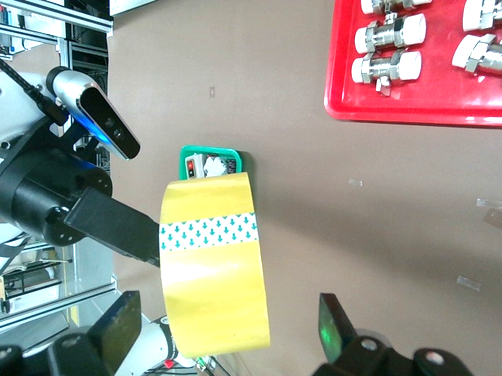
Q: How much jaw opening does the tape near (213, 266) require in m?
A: That'd be about 0.051m.
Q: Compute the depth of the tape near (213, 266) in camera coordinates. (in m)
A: Approximately 0.149m.
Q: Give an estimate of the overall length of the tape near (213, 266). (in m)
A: Around 0.096m long.
